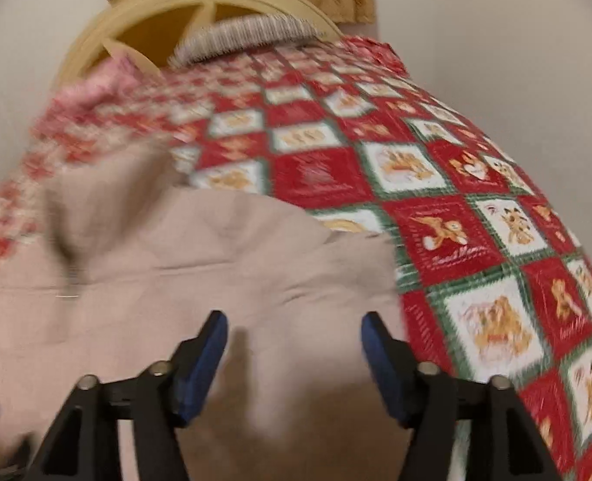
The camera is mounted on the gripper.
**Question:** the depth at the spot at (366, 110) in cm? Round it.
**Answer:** 34

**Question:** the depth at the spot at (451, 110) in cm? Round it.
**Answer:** 41

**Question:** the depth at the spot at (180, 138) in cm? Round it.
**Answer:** 35

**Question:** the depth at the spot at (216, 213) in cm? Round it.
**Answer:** 19

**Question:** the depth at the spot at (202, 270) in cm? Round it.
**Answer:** 16

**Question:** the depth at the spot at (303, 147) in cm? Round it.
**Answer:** 29

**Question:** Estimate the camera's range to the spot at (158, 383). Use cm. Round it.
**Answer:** 6

